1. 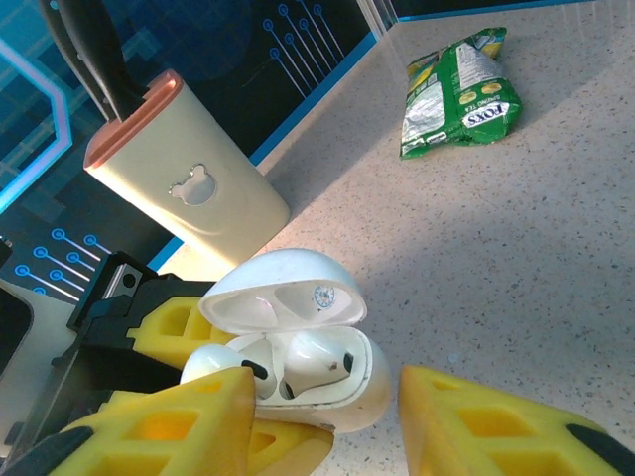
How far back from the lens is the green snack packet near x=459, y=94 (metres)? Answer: 0.408
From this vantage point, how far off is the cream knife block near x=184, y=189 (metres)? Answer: 0.413
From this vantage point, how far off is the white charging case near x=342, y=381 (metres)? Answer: 0.088
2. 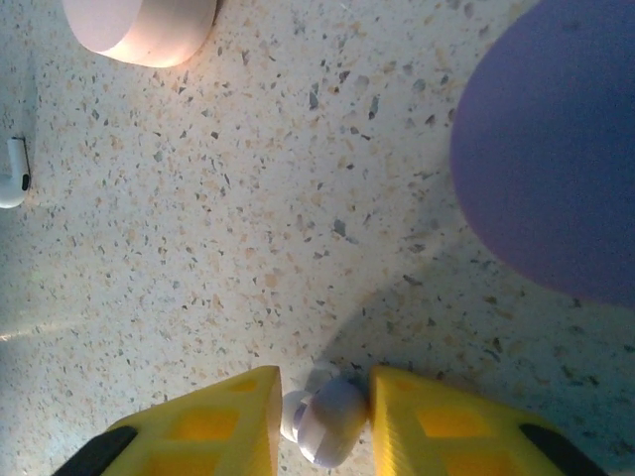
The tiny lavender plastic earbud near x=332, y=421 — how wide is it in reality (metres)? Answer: 0.020
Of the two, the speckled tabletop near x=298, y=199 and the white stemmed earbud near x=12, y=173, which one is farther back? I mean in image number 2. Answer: white stemmed earbud
